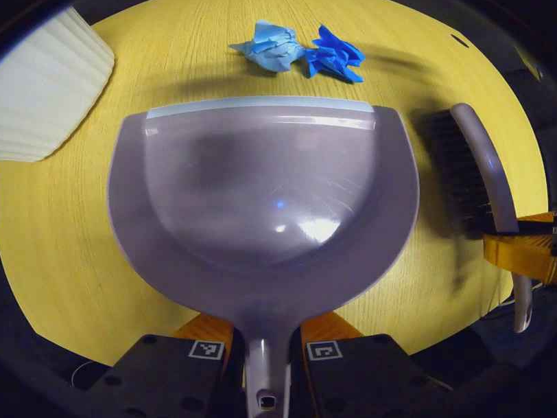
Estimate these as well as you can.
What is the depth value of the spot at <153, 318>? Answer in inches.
7
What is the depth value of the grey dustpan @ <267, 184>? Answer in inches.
6
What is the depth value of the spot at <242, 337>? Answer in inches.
4
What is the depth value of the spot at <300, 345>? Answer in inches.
3
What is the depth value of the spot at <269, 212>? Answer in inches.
6
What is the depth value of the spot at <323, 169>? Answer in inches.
6
